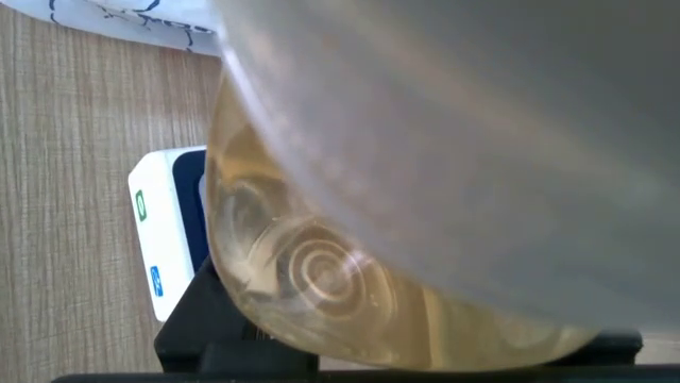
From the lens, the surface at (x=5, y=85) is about 197 millimetres away.
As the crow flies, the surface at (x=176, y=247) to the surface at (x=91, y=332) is 77 millimetres.
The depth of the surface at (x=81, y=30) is 226 millimetres.
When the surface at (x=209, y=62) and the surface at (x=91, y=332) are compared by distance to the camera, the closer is the surface at (x=91, y=332).
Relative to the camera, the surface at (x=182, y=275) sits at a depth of 174 millimetres.
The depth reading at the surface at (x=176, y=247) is 177 millimetres.
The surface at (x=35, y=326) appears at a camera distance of 180 millimetres.
